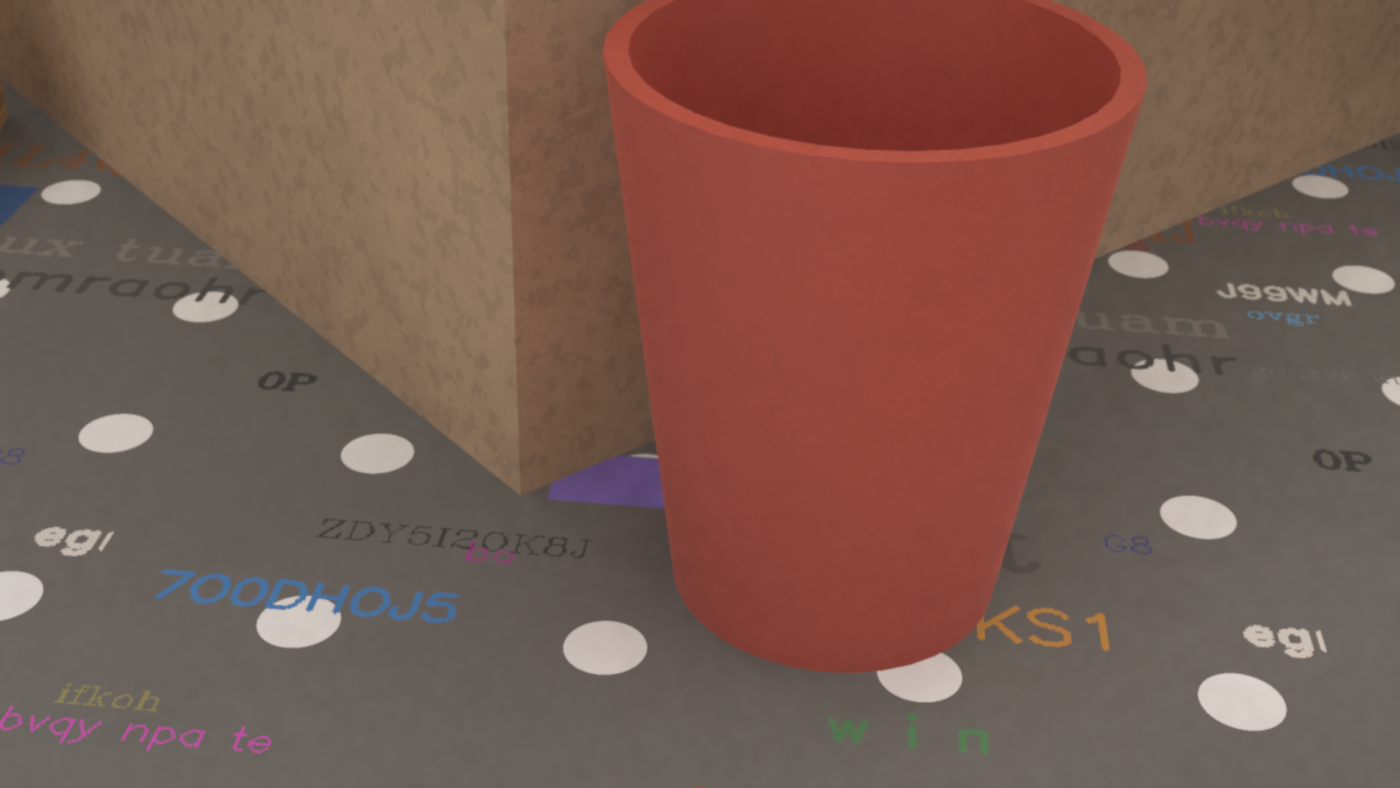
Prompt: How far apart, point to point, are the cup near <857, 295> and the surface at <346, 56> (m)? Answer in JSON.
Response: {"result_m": 0.109}

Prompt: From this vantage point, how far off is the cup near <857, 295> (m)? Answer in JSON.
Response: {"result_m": 0.201}

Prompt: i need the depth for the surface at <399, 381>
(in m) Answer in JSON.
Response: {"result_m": 0.294}

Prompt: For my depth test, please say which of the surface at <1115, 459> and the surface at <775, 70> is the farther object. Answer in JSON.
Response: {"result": "surface at <1115, 459>"}

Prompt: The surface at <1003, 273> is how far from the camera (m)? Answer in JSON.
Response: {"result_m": 0.203}

